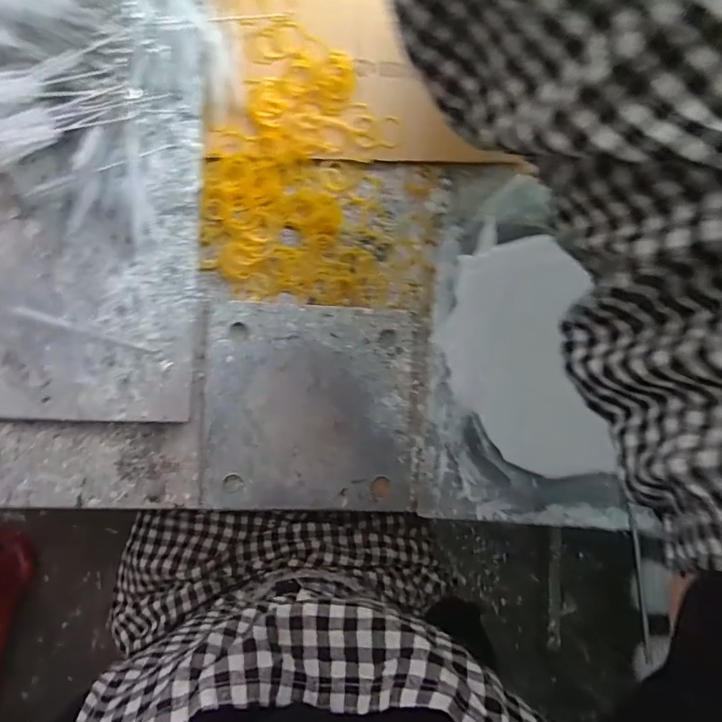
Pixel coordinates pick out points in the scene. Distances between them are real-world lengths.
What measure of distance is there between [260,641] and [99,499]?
23.7cm

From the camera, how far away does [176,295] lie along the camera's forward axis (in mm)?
433

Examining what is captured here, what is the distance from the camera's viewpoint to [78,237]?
0.402m

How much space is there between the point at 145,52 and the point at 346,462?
1.275 feet

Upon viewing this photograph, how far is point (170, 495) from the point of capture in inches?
17.26

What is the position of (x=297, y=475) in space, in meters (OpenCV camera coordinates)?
(-0.060, 0.106, 0.462)

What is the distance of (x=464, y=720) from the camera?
0.229 m

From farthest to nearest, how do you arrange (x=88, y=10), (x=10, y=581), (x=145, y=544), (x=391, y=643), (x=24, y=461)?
1. (x=10, y=581)
2. (x=145, y=544)
3. (x=24, y=461)
4. (x=88, y=10)
5. (x=391, y=643)

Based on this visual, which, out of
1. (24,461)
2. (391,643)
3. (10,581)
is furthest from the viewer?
(10,581)

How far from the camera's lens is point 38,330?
1.315 ft

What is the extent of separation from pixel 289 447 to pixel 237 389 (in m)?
0.072

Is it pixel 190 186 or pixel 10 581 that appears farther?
pixel 10 581

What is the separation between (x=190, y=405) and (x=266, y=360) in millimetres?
81

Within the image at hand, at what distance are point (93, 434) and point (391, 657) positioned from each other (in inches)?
12.23

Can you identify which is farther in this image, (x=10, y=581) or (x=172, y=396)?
(x=10, y=581)

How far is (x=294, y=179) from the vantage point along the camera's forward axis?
0.484m

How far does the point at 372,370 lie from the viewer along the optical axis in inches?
19.29

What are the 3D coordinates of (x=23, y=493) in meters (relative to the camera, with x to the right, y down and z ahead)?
(-0.296, 0.117, 0.401)

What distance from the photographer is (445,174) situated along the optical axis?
521mm

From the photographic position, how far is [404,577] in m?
0.519

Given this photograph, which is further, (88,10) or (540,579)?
(540,579)

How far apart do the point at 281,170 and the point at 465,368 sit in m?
0.260

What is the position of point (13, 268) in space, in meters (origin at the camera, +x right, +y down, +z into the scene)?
(-0.297, -0.080, 0.397)
